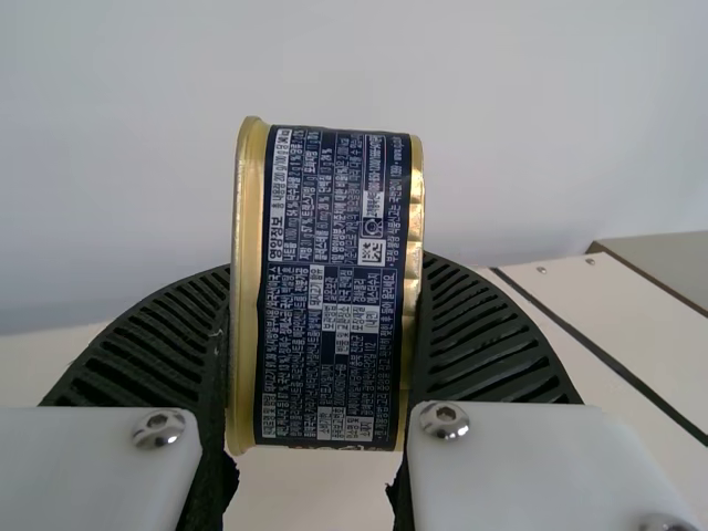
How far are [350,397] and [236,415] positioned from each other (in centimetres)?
2.8

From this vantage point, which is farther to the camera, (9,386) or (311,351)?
(9,386)

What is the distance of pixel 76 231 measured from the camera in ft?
1.03

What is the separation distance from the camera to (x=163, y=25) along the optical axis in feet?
0.89

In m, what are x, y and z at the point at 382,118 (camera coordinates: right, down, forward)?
(0.026, -0.129, 0.398)

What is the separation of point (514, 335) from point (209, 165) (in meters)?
0.30

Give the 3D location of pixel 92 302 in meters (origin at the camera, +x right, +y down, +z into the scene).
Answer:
(-0.215, 0.036, 0.351)

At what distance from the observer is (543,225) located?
0.66 meters

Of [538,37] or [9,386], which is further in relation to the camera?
[538,37]

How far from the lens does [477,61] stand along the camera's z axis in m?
0.41

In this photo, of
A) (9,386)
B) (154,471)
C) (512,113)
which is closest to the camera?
(154,471)

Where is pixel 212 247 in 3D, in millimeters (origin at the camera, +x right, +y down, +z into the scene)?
(-127, -10, 388)

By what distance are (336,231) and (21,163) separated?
0.896 ft

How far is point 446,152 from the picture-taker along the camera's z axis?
0.46 metres

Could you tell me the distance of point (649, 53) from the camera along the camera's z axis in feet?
1.73

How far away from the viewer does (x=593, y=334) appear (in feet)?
1.50

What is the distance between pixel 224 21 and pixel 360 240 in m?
0.26

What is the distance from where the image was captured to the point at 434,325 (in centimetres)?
9.8

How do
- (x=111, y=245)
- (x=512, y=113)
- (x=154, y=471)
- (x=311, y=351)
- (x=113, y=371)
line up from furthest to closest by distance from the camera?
(x=512, y=113)
(x=111, y=245)
(x=311, y=351)
(x=113, y=371)
(x=154, y=471)

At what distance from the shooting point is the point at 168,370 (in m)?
0.09

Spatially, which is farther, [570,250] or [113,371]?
[570,250]

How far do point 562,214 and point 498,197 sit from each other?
183 millimetres

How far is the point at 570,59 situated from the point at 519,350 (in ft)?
1.60
